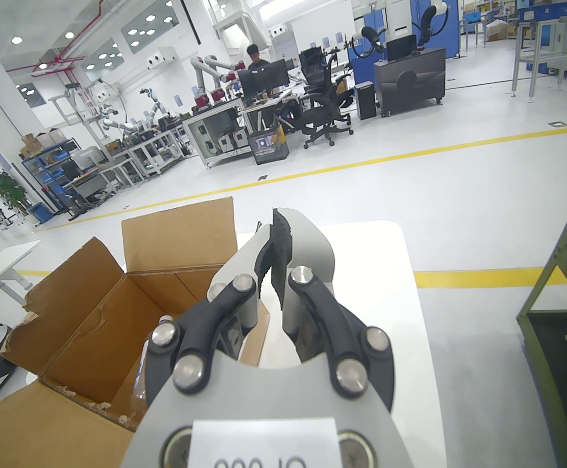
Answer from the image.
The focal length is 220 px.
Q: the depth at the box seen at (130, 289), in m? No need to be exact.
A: Maybe 0.47 m.
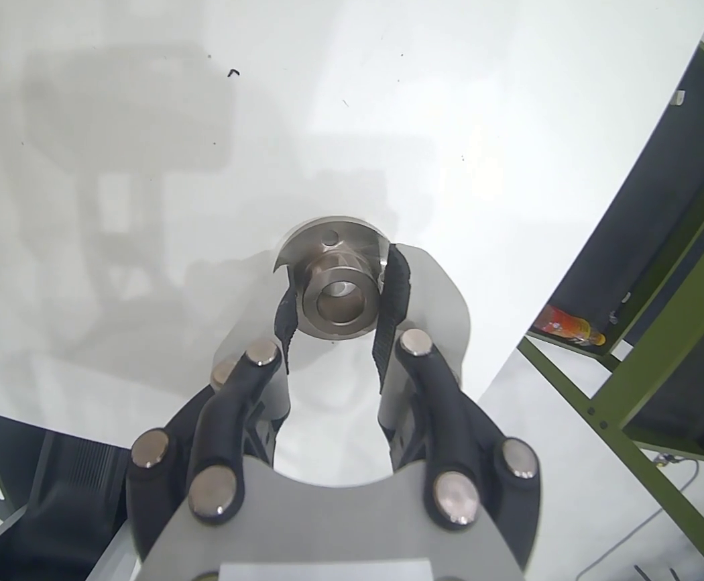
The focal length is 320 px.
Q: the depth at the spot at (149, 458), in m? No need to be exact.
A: Maybe 0.07 m.
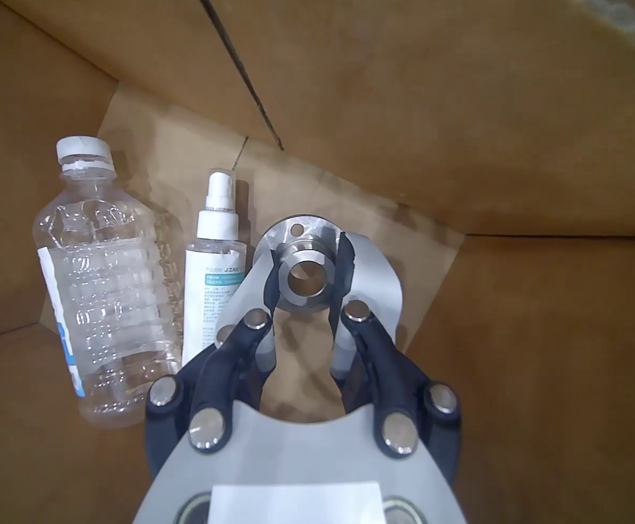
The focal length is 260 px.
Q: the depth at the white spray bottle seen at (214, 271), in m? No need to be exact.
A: Maybe 0.14 m.
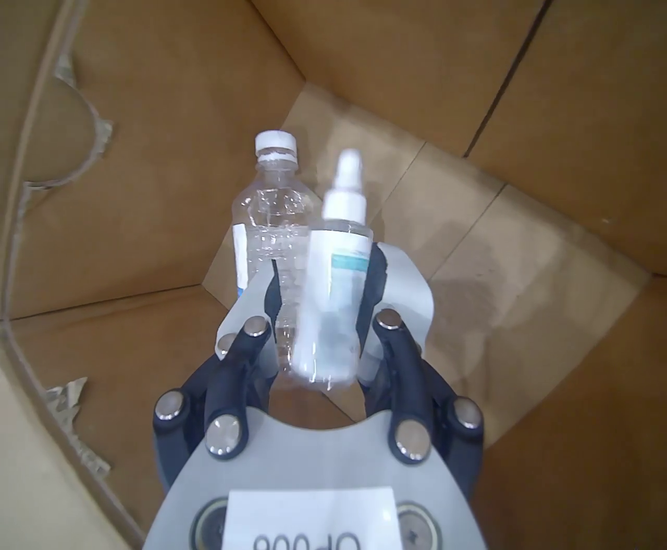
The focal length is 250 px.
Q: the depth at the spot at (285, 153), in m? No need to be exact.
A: Maybe 0.18 m.
